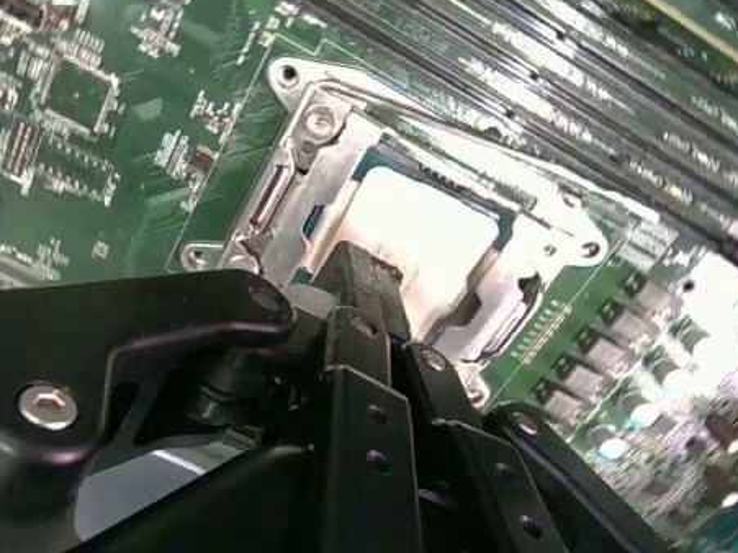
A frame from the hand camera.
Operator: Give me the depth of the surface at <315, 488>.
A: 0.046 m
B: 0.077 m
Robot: B
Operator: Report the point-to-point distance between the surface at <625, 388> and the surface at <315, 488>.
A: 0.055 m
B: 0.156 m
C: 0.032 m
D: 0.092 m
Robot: B
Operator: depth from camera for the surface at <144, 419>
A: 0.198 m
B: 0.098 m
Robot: B
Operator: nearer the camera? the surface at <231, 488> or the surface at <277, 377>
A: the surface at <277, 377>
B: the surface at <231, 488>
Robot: B
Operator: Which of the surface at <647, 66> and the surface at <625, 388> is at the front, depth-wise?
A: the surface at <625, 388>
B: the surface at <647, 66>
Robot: B
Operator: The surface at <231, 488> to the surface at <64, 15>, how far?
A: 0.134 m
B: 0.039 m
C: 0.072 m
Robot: A
